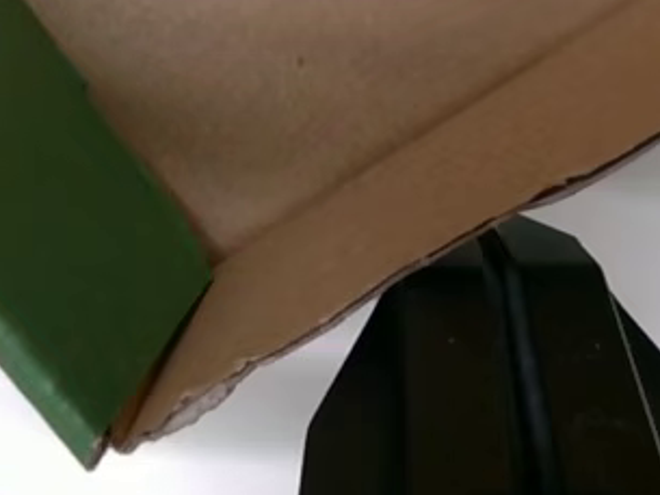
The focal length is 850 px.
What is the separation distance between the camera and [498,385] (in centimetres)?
6.5

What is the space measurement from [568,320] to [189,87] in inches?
2.31

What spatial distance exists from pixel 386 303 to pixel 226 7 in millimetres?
50

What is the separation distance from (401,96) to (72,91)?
0.040 m

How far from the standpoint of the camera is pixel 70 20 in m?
0.105

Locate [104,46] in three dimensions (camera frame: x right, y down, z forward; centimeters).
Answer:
(-2.8, -2.5, 10.5)

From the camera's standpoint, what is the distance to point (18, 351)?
0.066m

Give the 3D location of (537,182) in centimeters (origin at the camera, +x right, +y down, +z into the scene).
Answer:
(1.8, -0.6, 7.3)

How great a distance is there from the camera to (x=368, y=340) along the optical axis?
0.234ft

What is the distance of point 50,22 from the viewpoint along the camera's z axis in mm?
105

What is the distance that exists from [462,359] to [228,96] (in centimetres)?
5.4

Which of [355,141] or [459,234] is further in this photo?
[355,141]

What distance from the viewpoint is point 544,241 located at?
78 mm

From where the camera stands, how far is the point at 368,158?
0.109 meters

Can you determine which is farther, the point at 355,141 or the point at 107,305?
the point at 355,141

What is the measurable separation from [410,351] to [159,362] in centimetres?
2.8

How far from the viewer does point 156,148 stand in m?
0.108

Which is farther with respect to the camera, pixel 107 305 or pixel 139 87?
pixel 139 87

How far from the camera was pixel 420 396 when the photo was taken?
64 millimetres

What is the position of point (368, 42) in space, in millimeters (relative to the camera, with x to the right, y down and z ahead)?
(5, -26, 105)
